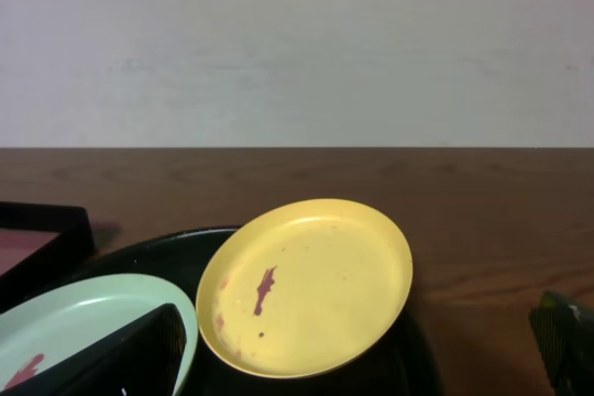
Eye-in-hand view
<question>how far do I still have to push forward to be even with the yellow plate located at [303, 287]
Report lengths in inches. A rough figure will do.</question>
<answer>7 inches</answer>
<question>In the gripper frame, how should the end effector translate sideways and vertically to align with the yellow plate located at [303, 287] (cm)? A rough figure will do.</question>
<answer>4 centimetres left; 13 centimetres down</answer>
